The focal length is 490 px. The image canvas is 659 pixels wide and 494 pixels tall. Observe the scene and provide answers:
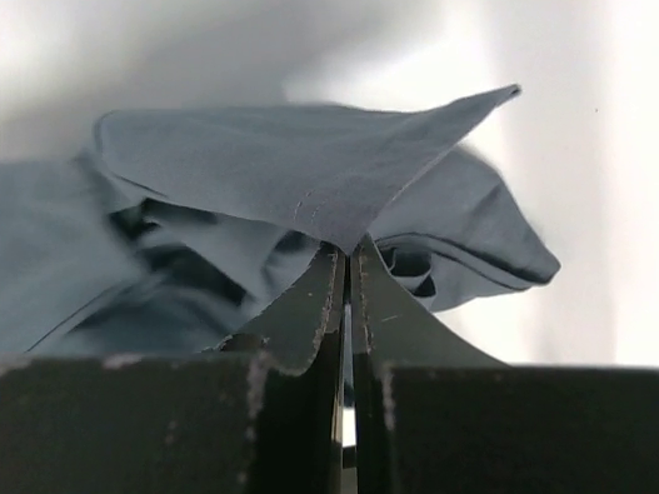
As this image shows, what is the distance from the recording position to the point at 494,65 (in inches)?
12.03

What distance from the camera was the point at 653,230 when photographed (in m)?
0.348

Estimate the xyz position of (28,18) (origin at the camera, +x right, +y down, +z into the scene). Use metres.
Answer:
(-0.187, -0.142, 0.307)

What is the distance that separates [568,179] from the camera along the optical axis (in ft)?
1.097

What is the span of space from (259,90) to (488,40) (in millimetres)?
147

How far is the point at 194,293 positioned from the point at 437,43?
0.249 meters

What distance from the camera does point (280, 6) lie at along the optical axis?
0.297 m

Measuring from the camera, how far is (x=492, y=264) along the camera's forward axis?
13.97 inches

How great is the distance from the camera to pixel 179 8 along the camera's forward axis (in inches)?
11.80

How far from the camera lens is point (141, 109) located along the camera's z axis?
0.326 meters

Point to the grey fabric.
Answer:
[305, 171]

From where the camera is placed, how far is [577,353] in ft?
1.293

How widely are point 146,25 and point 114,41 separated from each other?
2.4 centimetres

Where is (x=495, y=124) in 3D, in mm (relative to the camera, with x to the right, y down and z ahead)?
(109, -82, 321)

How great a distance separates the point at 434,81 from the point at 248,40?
0.120 m
